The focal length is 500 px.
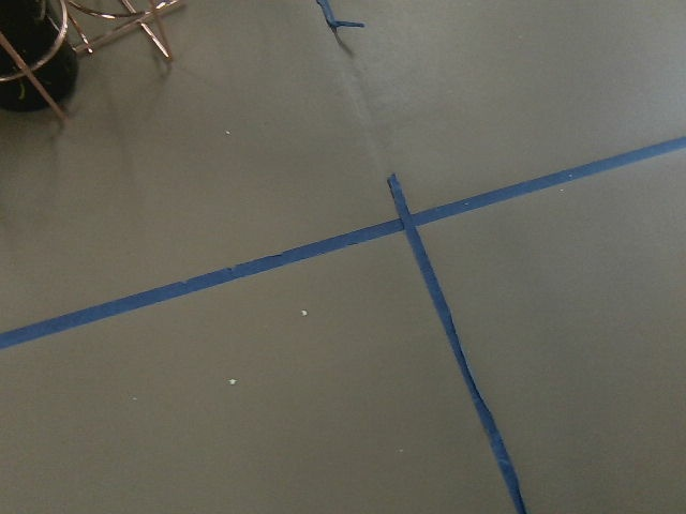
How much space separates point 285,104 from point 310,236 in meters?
0.11

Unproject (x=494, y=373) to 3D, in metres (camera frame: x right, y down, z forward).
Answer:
(0.107, 0.080, 0.352)

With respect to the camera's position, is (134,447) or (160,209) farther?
(160,209)

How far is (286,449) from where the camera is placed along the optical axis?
319 millimetres

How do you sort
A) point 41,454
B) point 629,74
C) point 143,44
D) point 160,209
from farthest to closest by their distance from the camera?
point 629,74 → point 143,44 → point 160,209 → point 41,454

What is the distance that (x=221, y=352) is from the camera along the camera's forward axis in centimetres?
32.8

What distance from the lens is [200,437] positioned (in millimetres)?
313

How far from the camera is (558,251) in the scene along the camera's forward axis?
385 mm

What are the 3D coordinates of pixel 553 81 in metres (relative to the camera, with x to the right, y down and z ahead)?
(0.180, -0.153, 0.426)

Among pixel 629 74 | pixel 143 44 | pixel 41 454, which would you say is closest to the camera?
pixel 41 454

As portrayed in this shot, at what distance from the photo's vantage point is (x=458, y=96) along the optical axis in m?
0.41

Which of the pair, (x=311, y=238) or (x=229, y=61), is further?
(x=229, y=61)

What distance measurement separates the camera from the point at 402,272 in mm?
361

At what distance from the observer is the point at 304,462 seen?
31.9 cm

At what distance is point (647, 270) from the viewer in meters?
0.39

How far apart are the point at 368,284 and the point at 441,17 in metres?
0.24

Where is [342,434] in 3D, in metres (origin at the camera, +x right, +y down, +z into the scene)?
(-0.001, 0.114, 0.327)

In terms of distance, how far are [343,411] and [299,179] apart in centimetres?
16.8

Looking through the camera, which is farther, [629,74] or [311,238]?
[629,74]

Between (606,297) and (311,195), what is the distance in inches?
9.34

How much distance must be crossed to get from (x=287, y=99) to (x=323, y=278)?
14.4 cm

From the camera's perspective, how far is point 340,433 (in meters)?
0.33

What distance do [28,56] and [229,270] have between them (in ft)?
0.58
